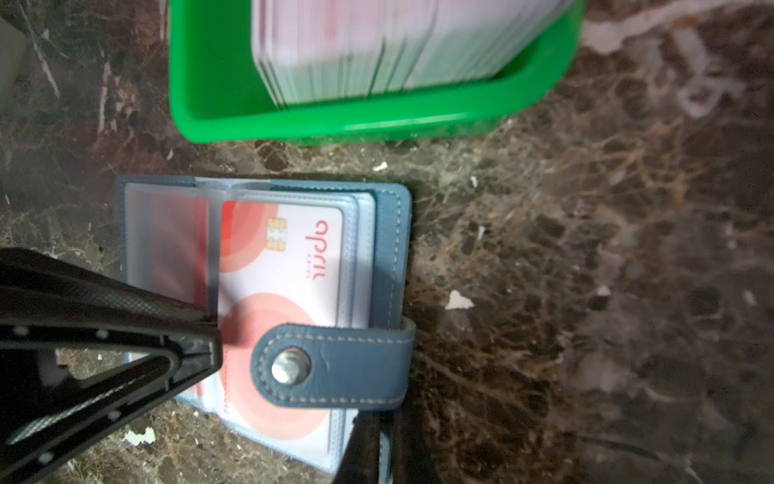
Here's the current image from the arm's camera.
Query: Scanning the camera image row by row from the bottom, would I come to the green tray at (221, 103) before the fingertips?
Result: No.
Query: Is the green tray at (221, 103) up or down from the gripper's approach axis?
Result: It's up.
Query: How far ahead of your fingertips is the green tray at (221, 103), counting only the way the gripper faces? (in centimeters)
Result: Approx. 2.5 cm.
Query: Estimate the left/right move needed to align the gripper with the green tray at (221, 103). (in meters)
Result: Something like 0.047 m left.
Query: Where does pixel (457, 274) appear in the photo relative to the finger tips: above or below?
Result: Pixel (457, 274) appears above the finger tips in the photo.
